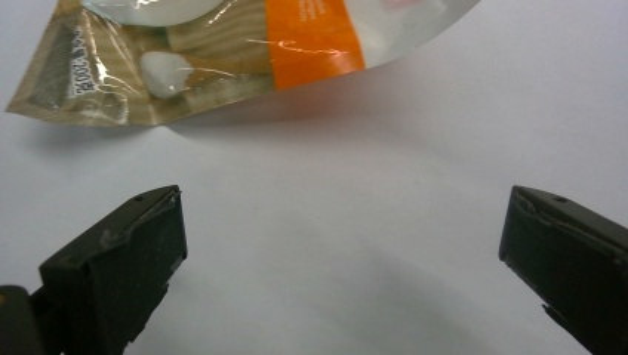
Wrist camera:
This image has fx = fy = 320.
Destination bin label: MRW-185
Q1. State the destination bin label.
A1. MRW-185

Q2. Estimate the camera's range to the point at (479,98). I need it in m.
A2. 0.184

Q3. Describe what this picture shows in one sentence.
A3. A shiny plastic packet with brown, orange and clear areas lies on a white surface, partly cut off at the top, with two black gripper jaws at the left and right edges.

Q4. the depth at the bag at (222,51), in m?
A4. 0.141

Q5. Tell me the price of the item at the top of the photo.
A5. I can't tell from the photo.

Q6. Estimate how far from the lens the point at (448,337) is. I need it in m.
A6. 0.127

